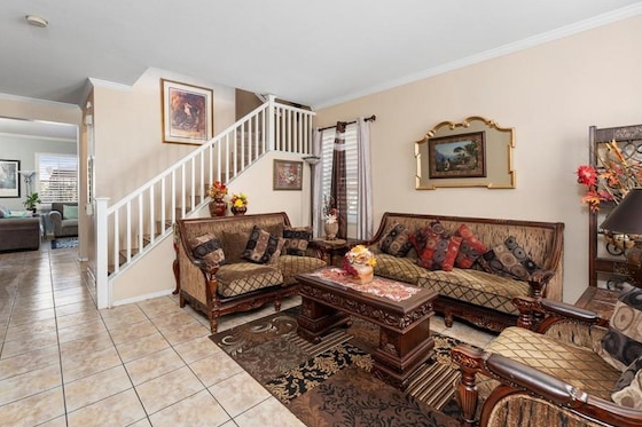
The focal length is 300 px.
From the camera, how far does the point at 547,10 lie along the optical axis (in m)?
2.63

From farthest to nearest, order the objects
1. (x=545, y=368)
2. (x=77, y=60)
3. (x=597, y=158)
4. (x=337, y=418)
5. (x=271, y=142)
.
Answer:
(x=271, y=142) → (x=77, y=60) → (x=597, y=158) → (x=337, y=418) → (x=545, y=368)

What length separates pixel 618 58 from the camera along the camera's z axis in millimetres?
2717

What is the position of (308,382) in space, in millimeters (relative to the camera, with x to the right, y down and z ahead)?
(-91, 1171, 2120)

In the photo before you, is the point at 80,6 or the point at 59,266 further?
the point at 59,266

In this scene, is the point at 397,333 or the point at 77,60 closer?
the point at 397,333

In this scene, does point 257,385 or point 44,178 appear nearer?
point 257,385

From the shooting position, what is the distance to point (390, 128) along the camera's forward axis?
433 centimetres

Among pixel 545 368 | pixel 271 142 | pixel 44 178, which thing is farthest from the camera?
pixel 44 178

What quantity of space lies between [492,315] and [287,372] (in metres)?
1.86

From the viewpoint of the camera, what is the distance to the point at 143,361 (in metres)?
2.29

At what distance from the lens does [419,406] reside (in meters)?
1.92

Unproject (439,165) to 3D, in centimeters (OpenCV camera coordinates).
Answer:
(150, -62, 386)

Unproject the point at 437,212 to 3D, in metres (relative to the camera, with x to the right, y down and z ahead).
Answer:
(1.49, -0.03, 3.94)

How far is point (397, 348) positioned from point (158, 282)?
9.87 feet

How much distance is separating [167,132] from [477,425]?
16.5ft

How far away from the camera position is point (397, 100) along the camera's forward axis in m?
4.24

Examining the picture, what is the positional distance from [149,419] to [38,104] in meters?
5.82

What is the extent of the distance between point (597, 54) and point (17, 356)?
5.60m

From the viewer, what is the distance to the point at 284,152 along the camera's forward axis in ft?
16.3

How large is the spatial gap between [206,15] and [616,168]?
3.76 metres

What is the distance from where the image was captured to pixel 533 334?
1.84m

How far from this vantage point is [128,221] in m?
3.36
